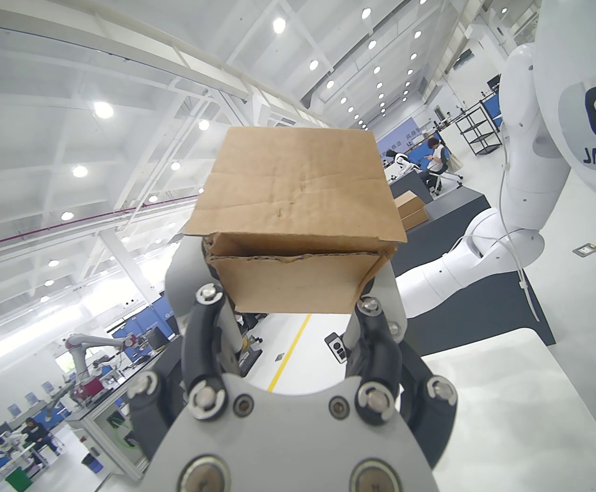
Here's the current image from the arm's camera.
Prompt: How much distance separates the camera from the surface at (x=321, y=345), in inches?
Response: 98.0

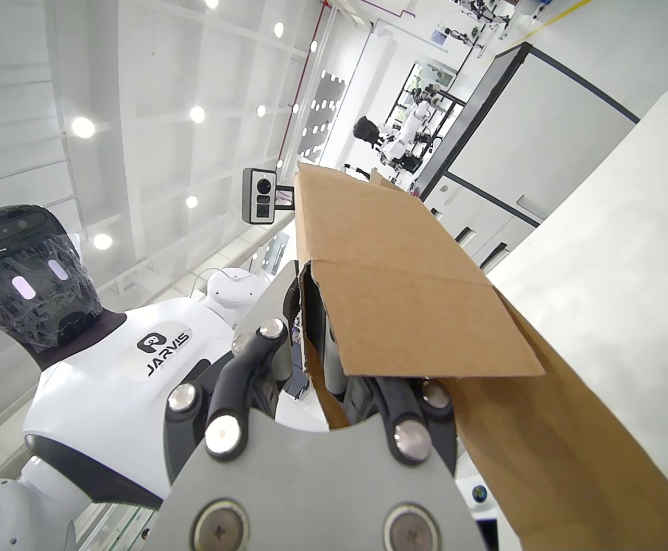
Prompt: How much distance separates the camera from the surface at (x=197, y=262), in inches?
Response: 222.1

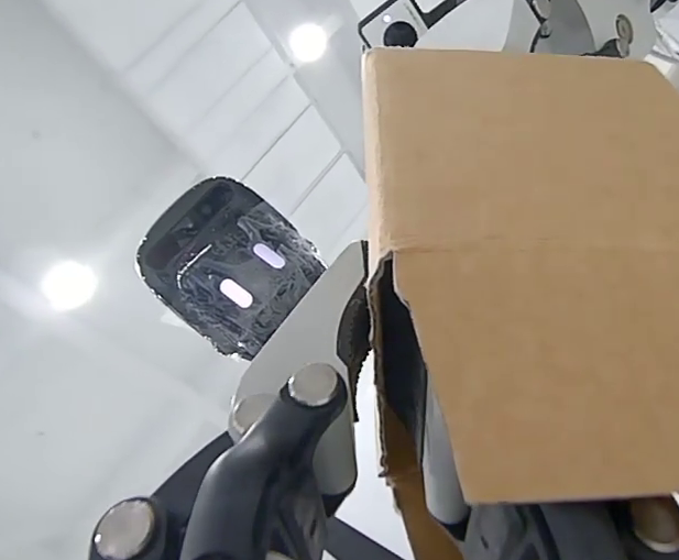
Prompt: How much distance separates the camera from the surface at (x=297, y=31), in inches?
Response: 154.4

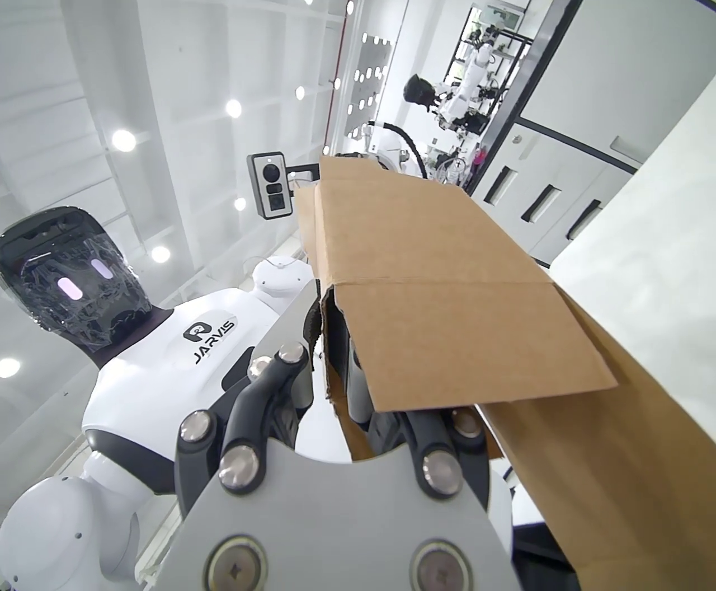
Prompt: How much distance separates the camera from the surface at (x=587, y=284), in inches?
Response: 18.0

